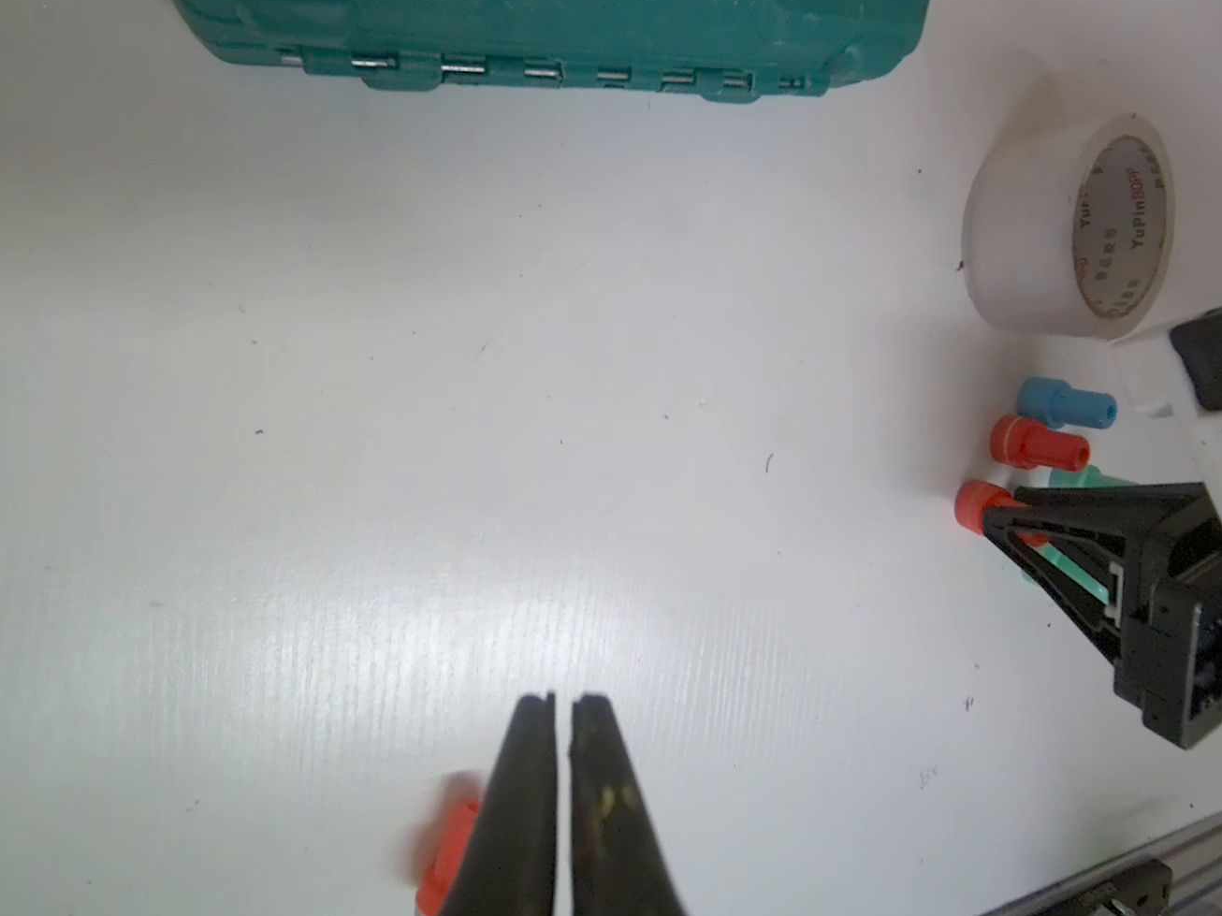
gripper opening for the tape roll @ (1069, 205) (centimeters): 11
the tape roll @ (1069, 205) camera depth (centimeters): 28
